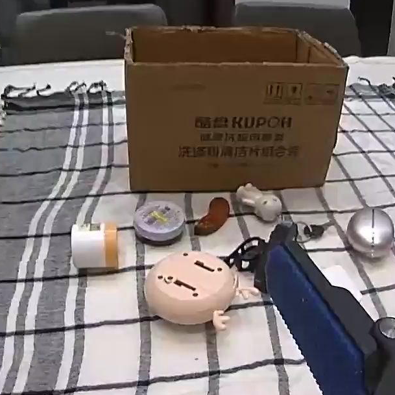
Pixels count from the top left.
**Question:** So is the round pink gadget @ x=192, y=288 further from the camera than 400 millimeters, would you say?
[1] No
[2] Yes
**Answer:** 1

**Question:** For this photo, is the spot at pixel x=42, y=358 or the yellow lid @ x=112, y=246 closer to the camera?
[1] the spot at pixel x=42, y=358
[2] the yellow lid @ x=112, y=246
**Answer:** 1

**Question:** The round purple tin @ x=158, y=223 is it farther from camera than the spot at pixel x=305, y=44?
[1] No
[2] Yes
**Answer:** 1

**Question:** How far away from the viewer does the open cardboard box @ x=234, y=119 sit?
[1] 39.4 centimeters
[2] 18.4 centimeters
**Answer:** 1

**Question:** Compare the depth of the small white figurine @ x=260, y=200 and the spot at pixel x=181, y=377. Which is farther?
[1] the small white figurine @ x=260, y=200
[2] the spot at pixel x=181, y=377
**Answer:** 1

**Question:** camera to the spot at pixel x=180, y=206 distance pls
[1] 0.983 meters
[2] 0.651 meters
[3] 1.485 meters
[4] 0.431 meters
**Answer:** 4

